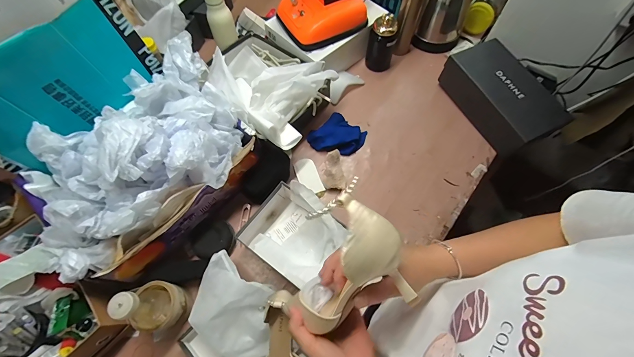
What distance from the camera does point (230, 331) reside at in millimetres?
547

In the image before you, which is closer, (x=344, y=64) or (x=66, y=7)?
(x=66, y=7)

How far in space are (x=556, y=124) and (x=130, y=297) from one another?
0.952m

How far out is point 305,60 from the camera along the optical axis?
758 millimetres

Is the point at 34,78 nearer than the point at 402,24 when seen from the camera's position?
Yes

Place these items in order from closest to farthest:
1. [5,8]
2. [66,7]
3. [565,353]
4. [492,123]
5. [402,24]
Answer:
[565,353] < [5,8] < [66,7] < [492,123] < [402,24]

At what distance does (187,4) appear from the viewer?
853mm

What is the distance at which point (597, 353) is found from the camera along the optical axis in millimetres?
177

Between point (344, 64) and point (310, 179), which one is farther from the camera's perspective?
point (344, 64)

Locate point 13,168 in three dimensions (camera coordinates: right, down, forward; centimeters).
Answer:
(-60.2, -2.0, 56.1)

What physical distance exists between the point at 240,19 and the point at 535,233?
93.0cm

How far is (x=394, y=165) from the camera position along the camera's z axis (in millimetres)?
749

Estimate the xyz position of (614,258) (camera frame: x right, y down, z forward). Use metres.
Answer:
(0.231, 0.063, 0.220)

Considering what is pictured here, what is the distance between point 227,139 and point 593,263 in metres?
0.580

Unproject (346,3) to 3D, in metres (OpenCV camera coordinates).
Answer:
(0.077, -0.451, 0.730)

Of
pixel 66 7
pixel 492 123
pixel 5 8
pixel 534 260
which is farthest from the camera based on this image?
pixel 492 123

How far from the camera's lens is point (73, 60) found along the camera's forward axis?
514mm

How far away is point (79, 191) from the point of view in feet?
1.718

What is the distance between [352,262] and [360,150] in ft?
1.654

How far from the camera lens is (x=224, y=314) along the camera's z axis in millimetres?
543

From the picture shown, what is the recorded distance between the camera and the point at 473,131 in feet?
2.553

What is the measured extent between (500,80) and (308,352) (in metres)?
0.773

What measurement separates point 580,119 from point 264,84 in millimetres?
862
